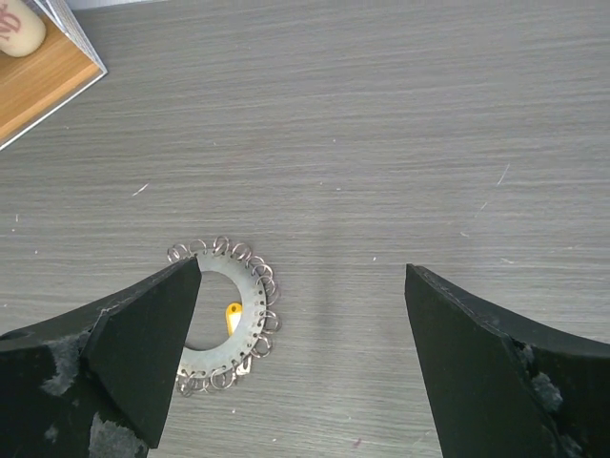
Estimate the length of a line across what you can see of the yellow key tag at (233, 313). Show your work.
True span: about 3.0 cm
Edge pixels: (233, 302), (233, 331)
Span in pixels = 331 - 302 = 29 px
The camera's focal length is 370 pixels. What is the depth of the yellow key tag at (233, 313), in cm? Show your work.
Distance from the camera = focal length * true span / span in pixels = 370 * 3.0 / 29 = 38.3 cm
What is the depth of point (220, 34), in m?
0.534
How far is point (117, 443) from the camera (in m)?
0.090
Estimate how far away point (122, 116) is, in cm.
52.0
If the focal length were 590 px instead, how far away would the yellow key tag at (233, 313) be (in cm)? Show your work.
Distance from the camera = focal length * true span / span in pixels = 590 * 3.0 / 29 = 61.0 cm
